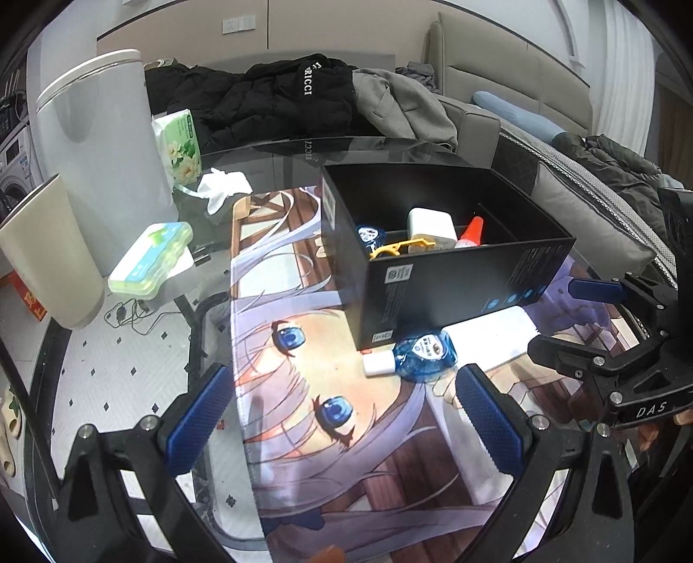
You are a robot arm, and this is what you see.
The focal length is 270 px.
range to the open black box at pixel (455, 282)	5in
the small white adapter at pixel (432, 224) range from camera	9in
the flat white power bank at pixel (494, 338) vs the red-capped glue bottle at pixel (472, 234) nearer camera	the flat white power bank
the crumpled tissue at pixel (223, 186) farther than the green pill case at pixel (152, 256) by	5in
